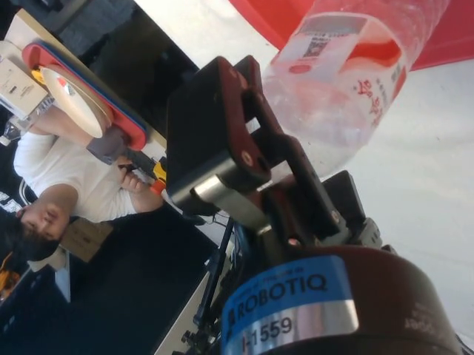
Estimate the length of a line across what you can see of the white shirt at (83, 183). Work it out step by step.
Real span: about 53.0 cm
Edge pixels: (17, 148), (136, 211)
Apparent span = sqrt((136 - 17)^2 + (211 - 148)^2) = 135 px
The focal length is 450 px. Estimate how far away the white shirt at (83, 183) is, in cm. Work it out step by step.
Depth = focal length * real span / apparent span = 450 * 53.0 / 135 = 176.7 cm
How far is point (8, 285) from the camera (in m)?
2.944
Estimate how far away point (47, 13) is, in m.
1.695
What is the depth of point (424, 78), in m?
0.405
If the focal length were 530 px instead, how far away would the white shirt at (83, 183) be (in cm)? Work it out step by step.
Depth = focal length * real span / apparent span = 530 * 53.0 / 135 = 208.1 cm
